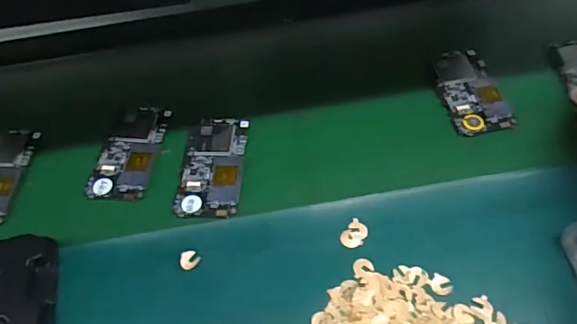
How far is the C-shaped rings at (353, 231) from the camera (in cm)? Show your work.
Opposite edges: (363, 223), (345, 247)
Real size ≈ 2.8 cm
Apparent size = √((363 − 345)² + (247 − 223)²) = 30 px
Focal length ≈ 480 px
Distance = focal length × real size ÷ apparent size = 480 × 2.8 ÷ 30 = 44.8 cm
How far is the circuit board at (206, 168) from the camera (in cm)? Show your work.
Opposite edges: (217, 118), (204, 217)
Real size ≈ 10.7 cm
Apparent size = √((217 − 204)² + (217 − 118)²) = 100 px
Distance = focal length × real size ÷ apparent size = 480 × 10.7 ÷ 100 = 51.4 cm
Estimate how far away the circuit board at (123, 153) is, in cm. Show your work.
Opposite edges: (143, 107), (113, 198)
Real size ≈ 10.7 cm
Apparent size = √((143 − 113)² + (198 − 107)²) = 96 px
Distance = focal length × real size ÷ apparent size = 480 × 10.7 ÷ 96 = 53.5 cm
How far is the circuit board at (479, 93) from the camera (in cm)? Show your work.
Opposite edges: (448, 51), (490, 132)
Real size ≈ 10.3 cm
Apparent size = √((490 − 448)² + (132 − 51)²) = 91 px
Distance = focal length × real size ÷ apparent size = 480 × 10.3 ÷ 91 = 54.3 cm
